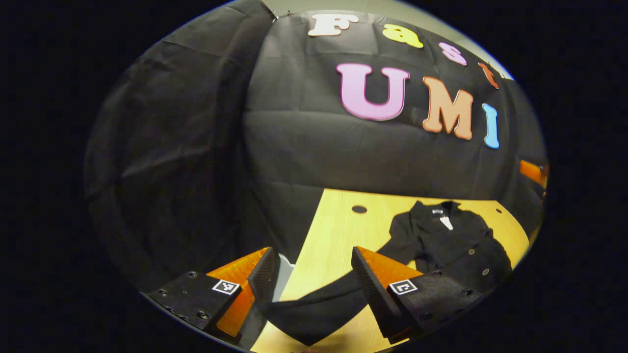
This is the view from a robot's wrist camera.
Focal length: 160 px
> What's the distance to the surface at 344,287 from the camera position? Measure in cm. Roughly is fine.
21 centimetres
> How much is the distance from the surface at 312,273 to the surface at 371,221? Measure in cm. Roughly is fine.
26 centimetres
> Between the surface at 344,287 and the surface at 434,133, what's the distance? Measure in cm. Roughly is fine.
72 centimetres
